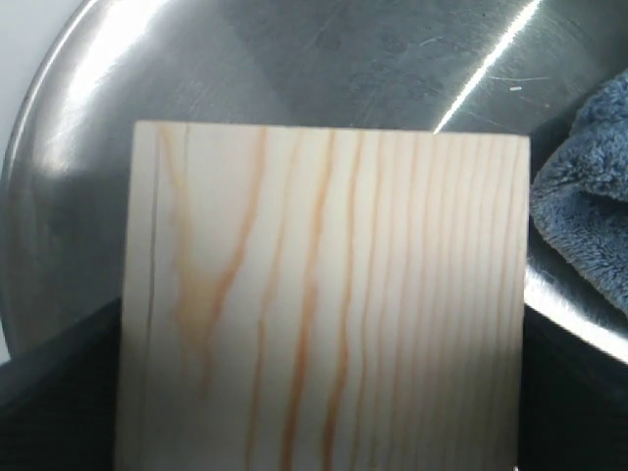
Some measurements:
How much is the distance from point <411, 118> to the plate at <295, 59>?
I get 0.05 metres.
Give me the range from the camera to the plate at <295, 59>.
I'd say 0.19 metres.
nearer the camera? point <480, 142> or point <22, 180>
Closer: point <480, 142>
